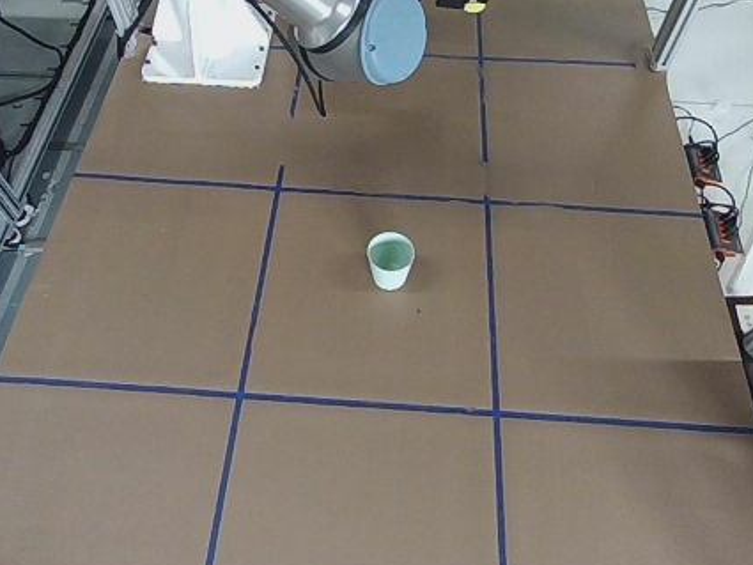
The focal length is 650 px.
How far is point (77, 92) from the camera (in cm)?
252.4
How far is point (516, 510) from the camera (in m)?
0.928
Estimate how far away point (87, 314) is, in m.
1.102
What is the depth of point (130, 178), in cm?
126.7
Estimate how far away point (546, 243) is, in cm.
118.6
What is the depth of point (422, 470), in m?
0.957
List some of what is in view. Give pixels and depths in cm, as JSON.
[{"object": "orange black connector block", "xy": [720, 209], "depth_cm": 129.7}]
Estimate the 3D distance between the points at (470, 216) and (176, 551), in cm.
72.0
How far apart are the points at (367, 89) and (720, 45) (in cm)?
93.4
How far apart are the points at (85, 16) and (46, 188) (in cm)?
76.9
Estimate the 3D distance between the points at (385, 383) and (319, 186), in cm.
40.7
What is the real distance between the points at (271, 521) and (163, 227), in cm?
54.9
